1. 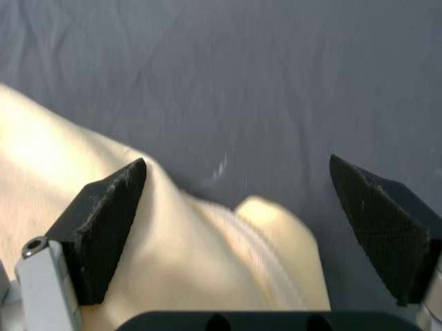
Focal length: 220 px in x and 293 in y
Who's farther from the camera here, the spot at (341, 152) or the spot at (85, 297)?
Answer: the spot at (341, 152)
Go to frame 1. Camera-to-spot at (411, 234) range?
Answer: around 0.075 m
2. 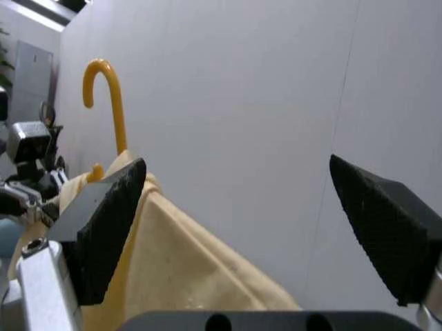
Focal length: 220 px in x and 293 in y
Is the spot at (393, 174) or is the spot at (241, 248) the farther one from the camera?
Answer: the spot at (241, 248)
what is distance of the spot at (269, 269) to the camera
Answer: around 0.717 m
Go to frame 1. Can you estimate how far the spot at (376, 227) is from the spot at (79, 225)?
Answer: around 0.114 m
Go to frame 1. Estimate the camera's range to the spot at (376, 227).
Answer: around 0.091 m
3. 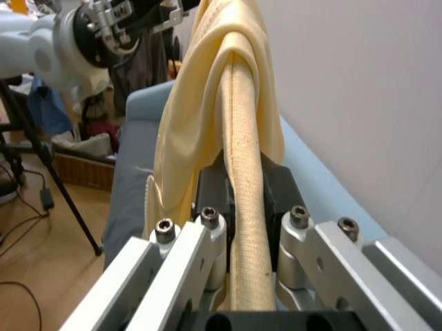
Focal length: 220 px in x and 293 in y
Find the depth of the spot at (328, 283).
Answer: around 0.070 m
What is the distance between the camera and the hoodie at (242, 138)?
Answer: around 0.115 m
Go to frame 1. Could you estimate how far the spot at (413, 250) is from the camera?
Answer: around 0.075 m
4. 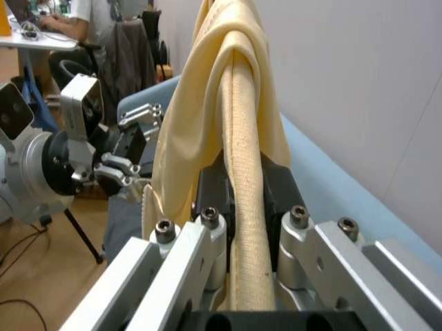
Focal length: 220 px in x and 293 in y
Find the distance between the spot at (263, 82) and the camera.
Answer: around 0.143 m
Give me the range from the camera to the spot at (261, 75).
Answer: around 0.142 m
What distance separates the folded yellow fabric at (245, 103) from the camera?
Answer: around 0.125 m
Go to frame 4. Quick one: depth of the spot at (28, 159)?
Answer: around 0.273 m
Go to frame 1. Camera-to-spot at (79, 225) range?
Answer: around 0.079 m
